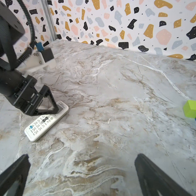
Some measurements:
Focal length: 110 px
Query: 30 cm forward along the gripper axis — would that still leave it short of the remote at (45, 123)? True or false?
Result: False
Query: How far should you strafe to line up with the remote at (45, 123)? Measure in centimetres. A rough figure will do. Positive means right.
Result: -10
